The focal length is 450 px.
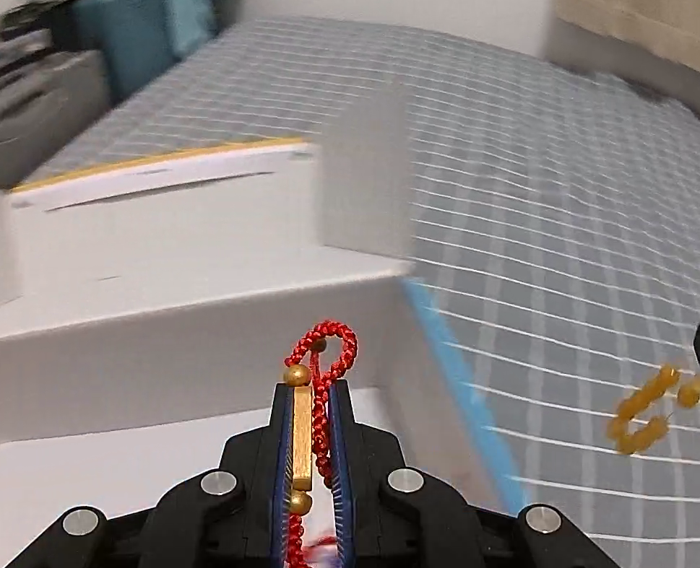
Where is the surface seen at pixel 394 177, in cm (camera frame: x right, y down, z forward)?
(2.8, -6.7, 27.3)

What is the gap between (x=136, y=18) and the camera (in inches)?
29.97

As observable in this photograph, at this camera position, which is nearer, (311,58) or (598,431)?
(598,431)

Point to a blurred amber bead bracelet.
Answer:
[641, 416]

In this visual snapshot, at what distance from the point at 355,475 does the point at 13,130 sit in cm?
81.7

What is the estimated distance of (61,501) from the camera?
0.790ft

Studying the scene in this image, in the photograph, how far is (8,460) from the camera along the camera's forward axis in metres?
0.251

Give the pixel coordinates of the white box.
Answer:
(168,354)

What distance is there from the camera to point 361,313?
0.271m

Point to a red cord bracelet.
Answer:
(323, 354)

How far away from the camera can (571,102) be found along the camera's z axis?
844 millimetres

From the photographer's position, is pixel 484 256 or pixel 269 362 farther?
pixel 484 256

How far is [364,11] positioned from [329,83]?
0.389 meters

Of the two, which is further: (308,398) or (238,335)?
(238,335)

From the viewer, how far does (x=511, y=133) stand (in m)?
0.743

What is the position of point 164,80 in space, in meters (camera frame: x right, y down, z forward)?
(-0.389, -0.443, 0.823)

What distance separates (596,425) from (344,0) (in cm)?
113.7

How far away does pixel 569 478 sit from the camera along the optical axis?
0.288 metres

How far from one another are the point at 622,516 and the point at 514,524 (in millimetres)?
303

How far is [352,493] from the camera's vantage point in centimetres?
7.4
